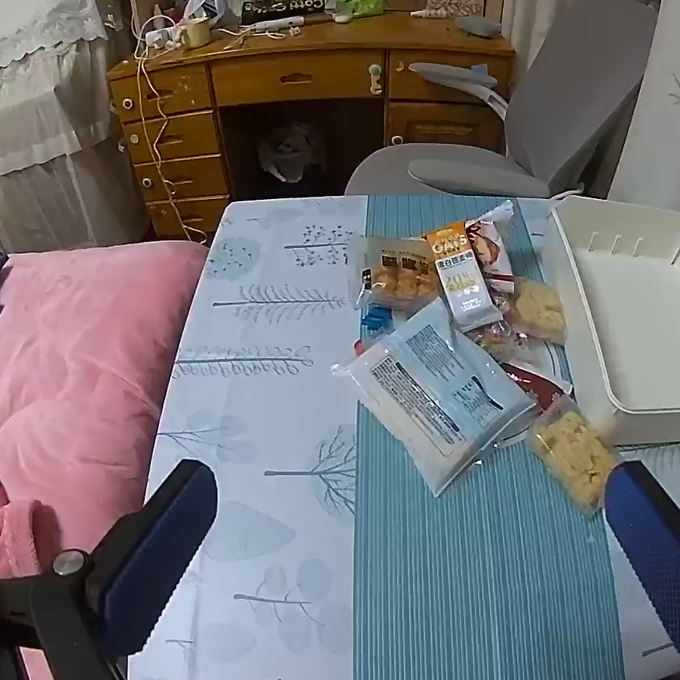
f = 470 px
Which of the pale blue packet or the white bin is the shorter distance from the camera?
the pale blue packet
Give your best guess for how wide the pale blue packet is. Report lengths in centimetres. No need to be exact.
~12 cm
